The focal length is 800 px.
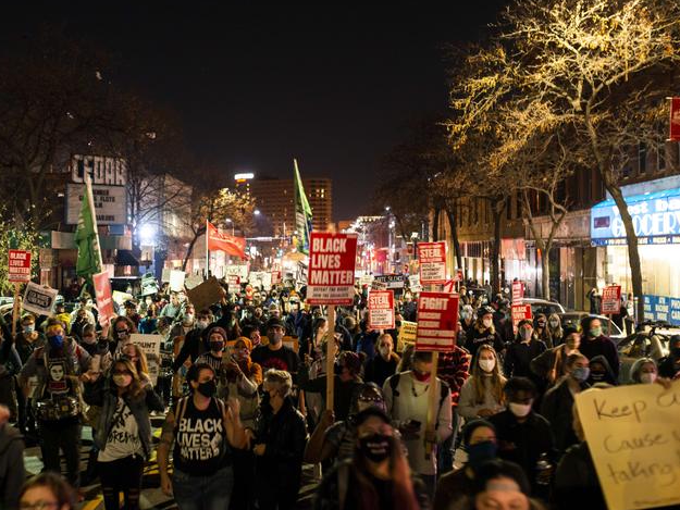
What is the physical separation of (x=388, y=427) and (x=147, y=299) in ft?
71.2

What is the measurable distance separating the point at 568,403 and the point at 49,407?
5077mm

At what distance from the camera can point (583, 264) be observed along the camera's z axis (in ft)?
129

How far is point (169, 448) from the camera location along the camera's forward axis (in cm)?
624

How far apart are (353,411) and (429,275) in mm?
9979

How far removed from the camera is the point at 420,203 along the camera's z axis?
1984 inches

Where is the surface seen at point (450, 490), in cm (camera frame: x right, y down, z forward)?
(58, 124, 418)

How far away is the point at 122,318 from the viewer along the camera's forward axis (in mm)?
12138

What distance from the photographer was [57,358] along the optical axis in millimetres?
8512

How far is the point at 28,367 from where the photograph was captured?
874 cm

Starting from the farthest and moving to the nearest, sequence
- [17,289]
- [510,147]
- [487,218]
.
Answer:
[487,218]
[510,147]
[17,289]

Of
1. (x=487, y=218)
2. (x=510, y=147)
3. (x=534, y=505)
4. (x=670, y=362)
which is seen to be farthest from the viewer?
(x=487, y=218)

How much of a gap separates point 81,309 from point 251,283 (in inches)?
793

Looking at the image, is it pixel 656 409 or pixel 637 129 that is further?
pixel 637 129

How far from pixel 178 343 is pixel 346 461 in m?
9.29

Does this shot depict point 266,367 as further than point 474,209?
No

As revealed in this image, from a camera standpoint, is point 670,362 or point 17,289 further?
point 17,289

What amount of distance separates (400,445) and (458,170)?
3596 cm

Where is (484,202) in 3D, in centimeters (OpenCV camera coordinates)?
(1173, -423, 6443)

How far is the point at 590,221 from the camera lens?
36870 millimetres

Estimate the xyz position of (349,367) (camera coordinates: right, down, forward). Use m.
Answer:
(0.10, 1.11, 7.90)

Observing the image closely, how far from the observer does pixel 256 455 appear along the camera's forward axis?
6.39m

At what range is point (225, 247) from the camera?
30.5 meters
